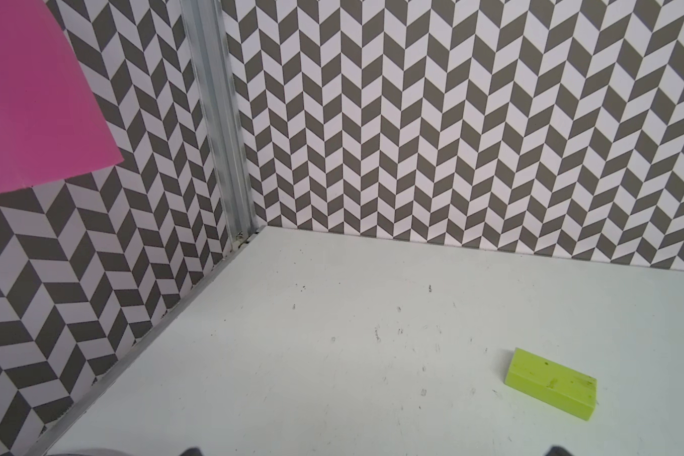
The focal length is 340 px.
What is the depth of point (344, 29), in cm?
40.0
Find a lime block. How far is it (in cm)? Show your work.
Position in the image: (551, 384)
Endpoints: (545, 402), (560, 365)
Size in the image = √((560 − 545)² + (402 − 365)²) = 40 px
Actual size ≈ 3.2 cm
Depth = focal length × actual size ÷ size in the image = 340 × 3.2 ÷ 40 = 27.2 cm
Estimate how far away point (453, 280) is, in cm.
39.1
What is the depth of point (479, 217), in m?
0.466
